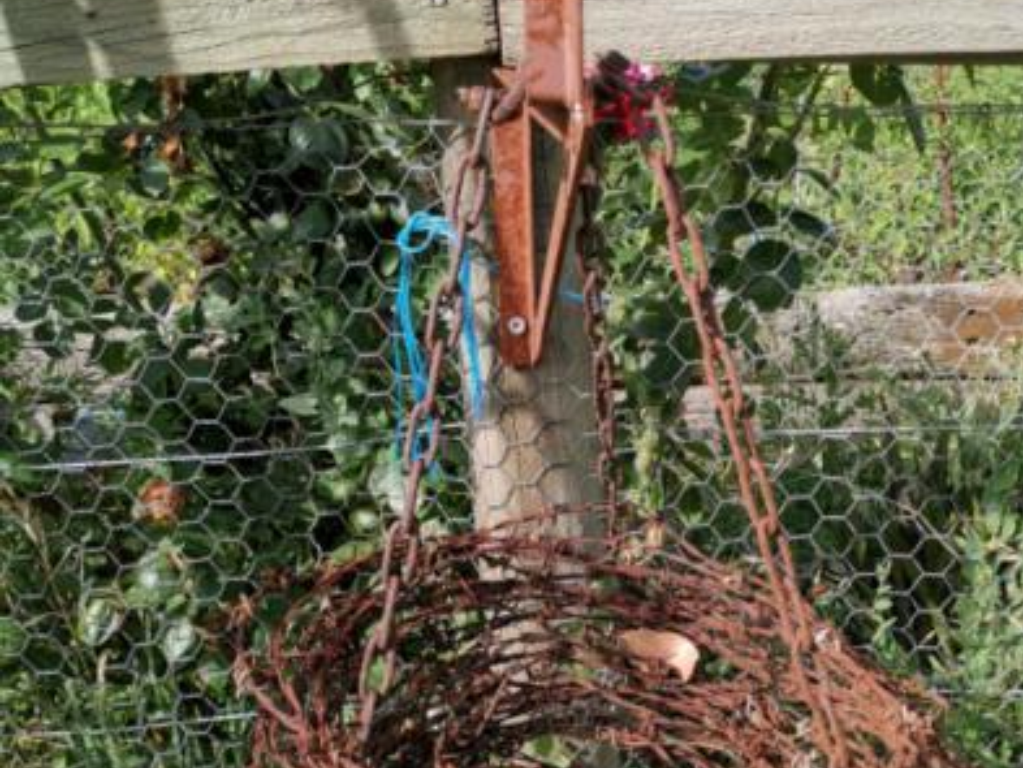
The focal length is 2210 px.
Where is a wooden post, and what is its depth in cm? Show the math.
Pixel: (529, 402)
Opposite edges: (472, 63), (566, 532)
Span in pixels = sqrt((566 - 472)**2 + (532 - 63)**2) = 478 px
Real span ~ 36.4 cm
Distance = focal length * real span / span in pixels = 2210 * 36.4 / 478 = 168.3 cm
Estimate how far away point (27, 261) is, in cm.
180.0
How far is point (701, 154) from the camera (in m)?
1.849
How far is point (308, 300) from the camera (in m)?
1.798
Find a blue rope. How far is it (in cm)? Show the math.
Pixel: (409, 334)
Opposite edges: (422, 456), (425, 212)
Span in pixels = sqrt((425 - 422)**2 + (456 - 212)**2) = 244 px
Real span ~ 18.9 cm
Distance = focal length * real span / span in pixels = 2210 * 18.9 / 244 = 171.2 cm
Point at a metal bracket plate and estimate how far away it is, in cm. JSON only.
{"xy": [545, 63], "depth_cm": 142.0}
